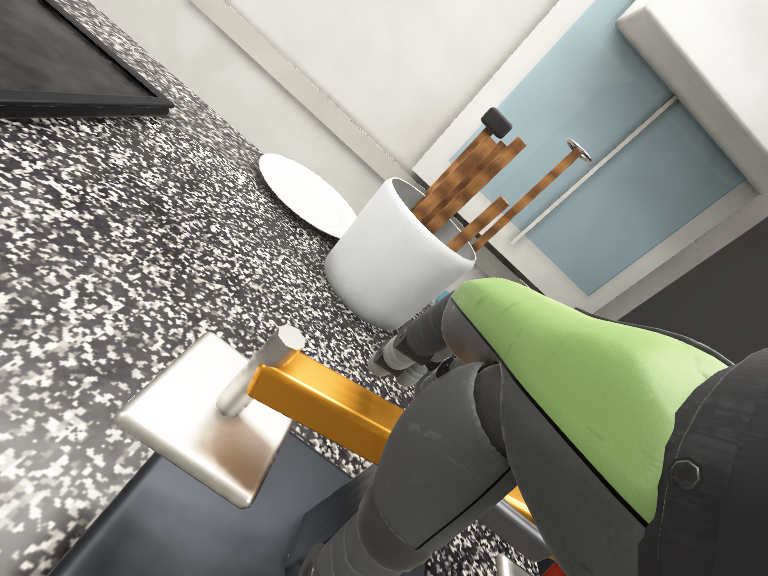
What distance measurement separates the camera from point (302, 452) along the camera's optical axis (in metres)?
0.375

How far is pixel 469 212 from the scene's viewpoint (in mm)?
1319

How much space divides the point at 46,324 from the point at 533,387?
15.28 inches

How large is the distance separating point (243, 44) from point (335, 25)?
1.024 feet

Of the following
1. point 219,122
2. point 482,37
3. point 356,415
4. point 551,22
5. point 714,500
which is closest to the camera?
point 714,500

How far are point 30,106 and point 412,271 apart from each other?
0.512 metres

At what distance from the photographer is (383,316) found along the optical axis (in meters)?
0.653

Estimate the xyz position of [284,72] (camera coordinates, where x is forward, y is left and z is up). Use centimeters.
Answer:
(127.8, 32.9, 71.4)

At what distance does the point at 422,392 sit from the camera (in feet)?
0.320

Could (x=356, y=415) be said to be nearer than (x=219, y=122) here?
Yes

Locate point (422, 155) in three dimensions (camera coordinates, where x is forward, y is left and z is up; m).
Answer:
(1.333, -0.133, 0.458)

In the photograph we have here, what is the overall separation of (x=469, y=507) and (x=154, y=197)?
557mm

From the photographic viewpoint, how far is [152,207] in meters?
0.493

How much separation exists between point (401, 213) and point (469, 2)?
94.9 cm

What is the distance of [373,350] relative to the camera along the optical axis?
0.616 m

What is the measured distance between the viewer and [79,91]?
52.3 cm

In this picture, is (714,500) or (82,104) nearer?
(714,500)

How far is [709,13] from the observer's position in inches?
34.54

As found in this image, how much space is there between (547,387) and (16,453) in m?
0.334

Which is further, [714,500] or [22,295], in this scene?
[22,295]

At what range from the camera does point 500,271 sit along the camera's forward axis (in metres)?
1.445

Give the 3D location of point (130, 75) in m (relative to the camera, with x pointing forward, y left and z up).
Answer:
(0.641, 0.421, 0.353)

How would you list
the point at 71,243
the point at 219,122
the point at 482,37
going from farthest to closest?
1. the point at 482,37
2. the point at 219,122
3. the point at 71,243
